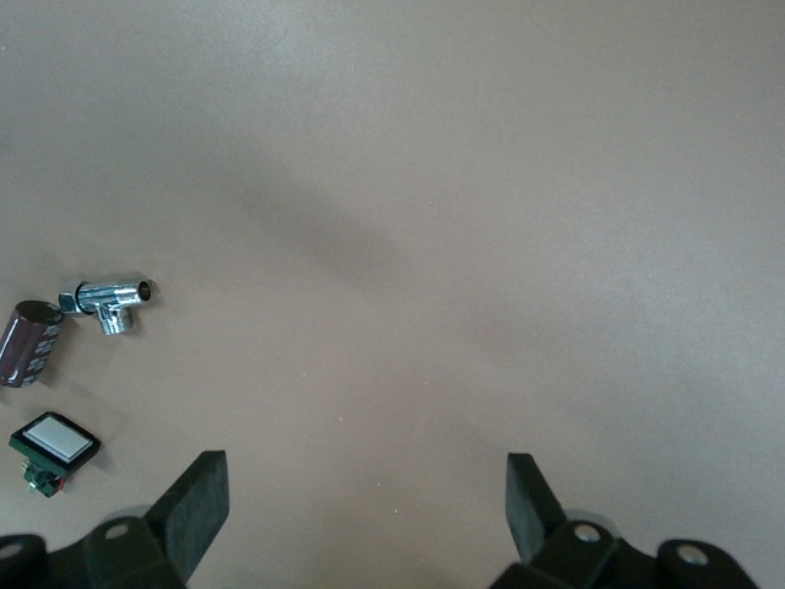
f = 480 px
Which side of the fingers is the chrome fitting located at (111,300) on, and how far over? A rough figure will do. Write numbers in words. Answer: one hundred eighty-eight millimetres left
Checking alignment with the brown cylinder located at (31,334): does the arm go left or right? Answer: left
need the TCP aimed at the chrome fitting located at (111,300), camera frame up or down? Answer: up
